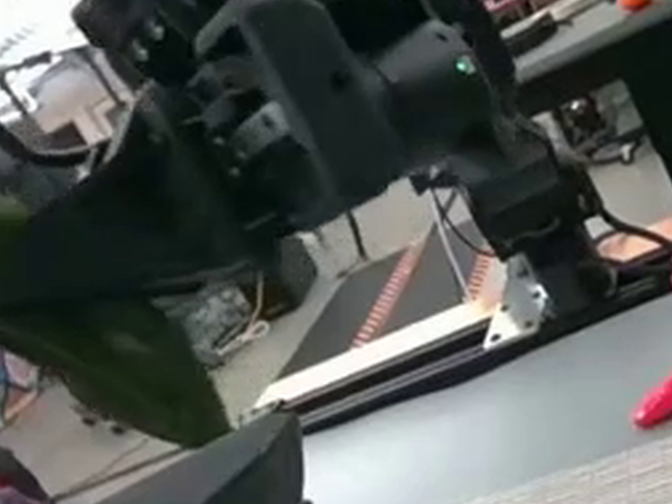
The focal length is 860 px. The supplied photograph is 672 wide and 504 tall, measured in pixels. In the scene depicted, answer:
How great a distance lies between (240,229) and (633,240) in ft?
1.650

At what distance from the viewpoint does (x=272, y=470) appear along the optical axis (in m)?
0.095

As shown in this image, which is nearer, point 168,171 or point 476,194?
point 168,171

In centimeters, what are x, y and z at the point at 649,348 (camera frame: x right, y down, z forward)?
(21.4, 6.6, 56.2)

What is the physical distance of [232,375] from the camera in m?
4.007

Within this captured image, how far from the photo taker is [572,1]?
1211mm

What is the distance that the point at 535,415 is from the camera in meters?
0.573

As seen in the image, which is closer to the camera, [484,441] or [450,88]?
[450,88]

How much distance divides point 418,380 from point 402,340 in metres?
0.120

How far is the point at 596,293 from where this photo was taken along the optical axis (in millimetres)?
645

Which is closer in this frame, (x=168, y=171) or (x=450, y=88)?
(x=168, y=171)

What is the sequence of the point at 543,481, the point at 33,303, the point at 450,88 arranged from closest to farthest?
the point at 33,303
the point at 450,88
the point at 543,481

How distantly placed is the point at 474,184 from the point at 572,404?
6.66 inches

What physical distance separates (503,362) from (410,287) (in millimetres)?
3005

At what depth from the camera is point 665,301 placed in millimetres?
608

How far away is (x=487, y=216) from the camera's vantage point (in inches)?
24.26

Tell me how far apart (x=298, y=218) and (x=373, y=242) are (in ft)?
14.183

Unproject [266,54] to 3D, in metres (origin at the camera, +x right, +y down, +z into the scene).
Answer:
(-0.016, -0.048, 0.219)

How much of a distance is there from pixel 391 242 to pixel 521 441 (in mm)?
3861

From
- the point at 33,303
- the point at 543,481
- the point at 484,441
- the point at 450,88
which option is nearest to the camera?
the point at 33,303

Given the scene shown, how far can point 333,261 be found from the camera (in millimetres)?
4689

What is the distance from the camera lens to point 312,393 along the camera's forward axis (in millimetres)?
825

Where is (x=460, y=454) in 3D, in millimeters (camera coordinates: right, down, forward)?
(86, 140, 583)
